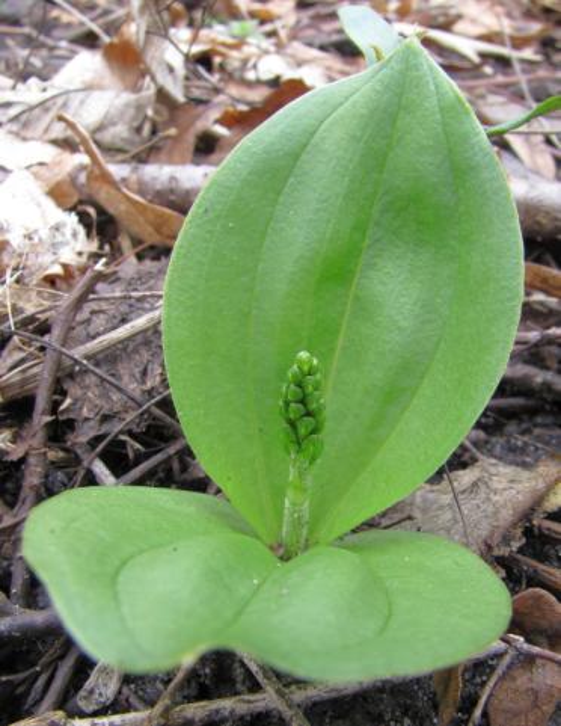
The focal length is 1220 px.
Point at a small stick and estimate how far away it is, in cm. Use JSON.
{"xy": [41, 421], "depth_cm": 24.9}
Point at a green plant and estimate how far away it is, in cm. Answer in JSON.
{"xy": [346, 435], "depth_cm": 22.6}
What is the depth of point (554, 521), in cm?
25.3
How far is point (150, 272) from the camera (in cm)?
29.8
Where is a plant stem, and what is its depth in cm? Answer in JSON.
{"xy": [296, 513], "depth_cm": 21.7}
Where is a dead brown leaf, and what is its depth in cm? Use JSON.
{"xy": [124, 199], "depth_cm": 32.5}
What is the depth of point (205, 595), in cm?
18.1
